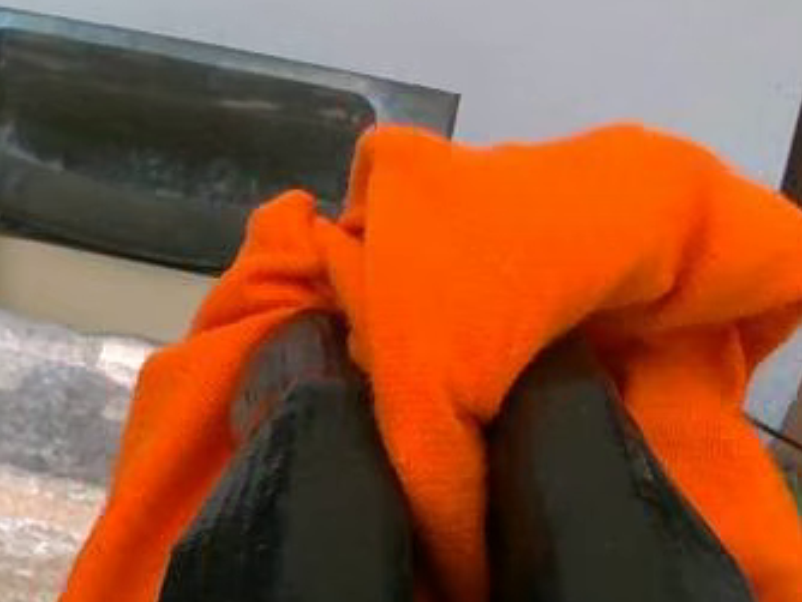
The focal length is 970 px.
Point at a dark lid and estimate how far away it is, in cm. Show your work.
Pixel: (87, 135)
Edges: (148, 260), (188, 40)
Apparent span = sqrt((188 - 148)^2 + (260 - 40)^2) = 224 px
True span ≈ 17.4 cm
Depth = focal length * true span / apparent span = 970 * 17.4 / 224 = 75.3 cm
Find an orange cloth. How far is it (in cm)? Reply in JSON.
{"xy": [462, 260], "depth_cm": 7.4}
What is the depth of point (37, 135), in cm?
76.2
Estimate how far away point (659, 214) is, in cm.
8.1
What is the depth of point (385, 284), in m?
0.07
